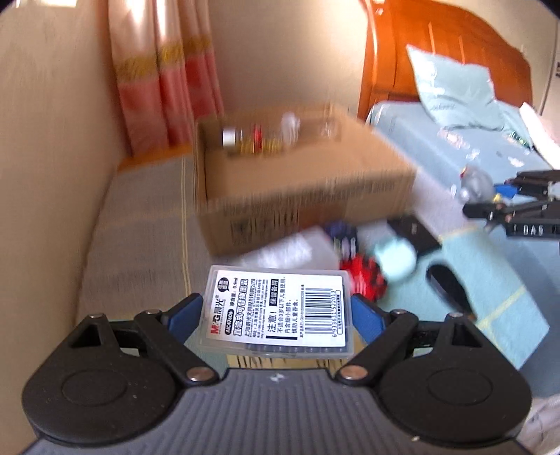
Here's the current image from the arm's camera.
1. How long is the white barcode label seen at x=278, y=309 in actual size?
It comes to about 7.3 cm.
